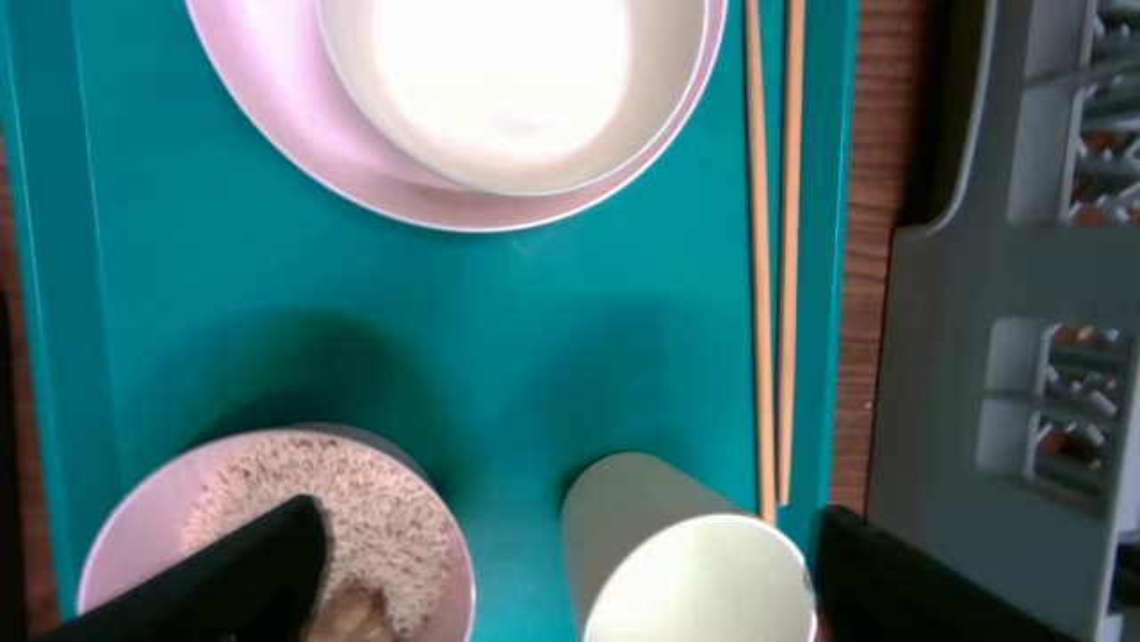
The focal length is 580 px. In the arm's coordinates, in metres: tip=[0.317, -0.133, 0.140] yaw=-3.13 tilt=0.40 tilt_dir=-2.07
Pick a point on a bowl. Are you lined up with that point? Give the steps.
Bowl: pixel (524, 91)
Where the gripper would land: (496, 368)
Offset right in the picture: about 0.010 m
Offset up in the picture: about 0.107 m
Picture right, in the arm's axes = (cos(yaw), sin(yaw)) = (cos(-3.13), sin(-3.13)) = (-1.000, -0.012)
Picture up, in the arm's axes = (-sin(yaw), cos(yaw)) = (0.012, -1.000)
Move = offset right * picture right + offset up * picture up = 0.010 * (-1.000, -0.012) + 0.107 * (0.012, -1.000) = (-0.009, -0.107) m
Goal = tip + move = (0.317, -0.133) + (-0.009, -0.107) = (0.308, -0.240) m
Distance to move = sqrt((-0.009)^2 + (-0.107)^2) = 0.107 m
Lined up (within 0.02 m)? 0.107 >= 0.02, so no
